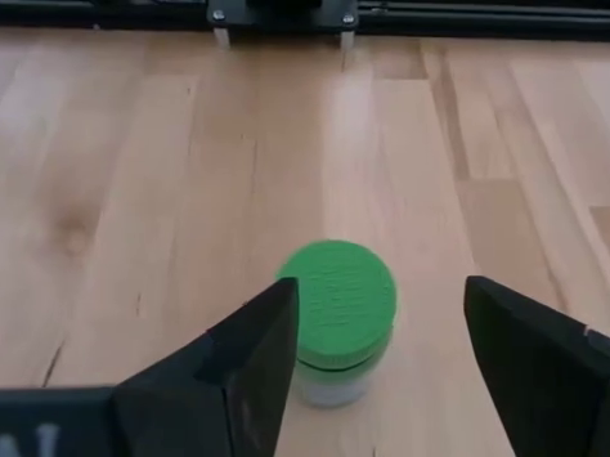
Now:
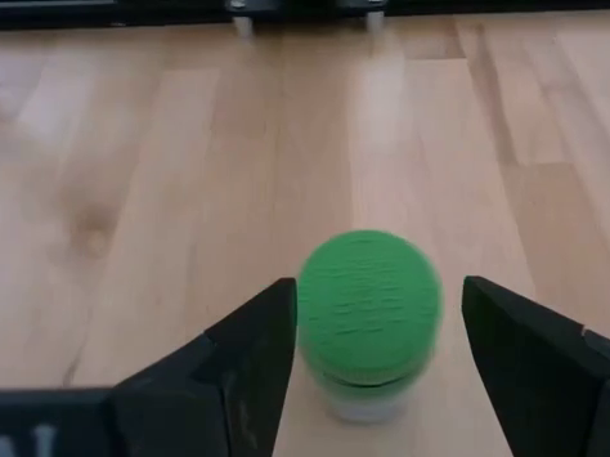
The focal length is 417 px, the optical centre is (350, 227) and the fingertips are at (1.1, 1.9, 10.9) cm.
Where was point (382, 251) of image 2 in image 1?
[349, 257]
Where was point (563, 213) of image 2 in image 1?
[507, 224]
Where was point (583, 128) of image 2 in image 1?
[528, 148]
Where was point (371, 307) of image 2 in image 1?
[340, 304]
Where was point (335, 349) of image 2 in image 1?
[308, 340]
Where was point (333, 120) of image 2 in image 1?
[307, 132]
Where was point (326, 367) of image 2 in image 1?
[300, 355]
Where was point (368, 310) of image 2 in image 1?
[337, 307]
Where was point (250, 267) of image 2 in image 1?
[228, 269]
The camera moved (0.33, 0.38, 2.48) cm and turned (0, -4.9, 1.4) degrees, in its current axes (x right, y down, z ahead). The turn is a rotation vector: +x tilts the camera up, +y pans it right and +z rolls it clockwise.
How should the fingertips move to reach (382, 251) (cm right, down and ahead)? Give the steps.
Same point in image 1: (349, 257)
Lens distortion: small
With the camera's turn undone = (349, 257) rotated by (0, 4.9, -1.4) degrees = (385, 257)
Shift in y = 257 - 251 = 6 px, too small to triangulate
Depth by eye ~ 13.4 cm
Right of the camera = (x - centre x) * depth / focal length = (382 - 350) * 13.4 / 417 = 1.0 cm
Down from the camera = (y - centre y) * depth / focal length = (251 - 227) * 13.4 / 417 = 0.8 cm
From the fingertips = (right, down, depth) - fingertips = (1.0, 0.8, 13.4) - (1.1, 1.9, 10.9) = (-0.1, -1.1, 2.5) cm
Between the fingers? no
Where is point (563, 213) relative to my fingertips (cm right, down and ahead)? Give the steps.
Same point in image 1: (507, 224)
Lens distortion: small
With the camera's turn undone = (507, 224) rotated by (0, 4.9, -1.4) degrees = (549, 219)
Shift in x = 549 - 563 = -14 px
Pixels from centre = 549 - 350 = 199 px
Depth = (focal length * move right - pixels from centre * move ahead) / shift = (417 * 0.33 - 199 * 2.48) / (-14) = (137.61 - 493.52) / (-14) = -355.91 / (-14) = 25.4 cm
Right of the camera = (x - centre x) * depth / focal length = (563 - 350) * 25.4 / 417 = 13.0 cm
Down from the camera = (y - centre y) * depth / focal length = (213 - 227) * 25.4 / 417 = -0.9 cm
From the fingertips = (right, down, depth) - fingertips = (13.0, -0.9, 25.4) - (1.1, 1.9, 10.9) = (11.9, -2.8, 14.5) cm
Between the fingers? no
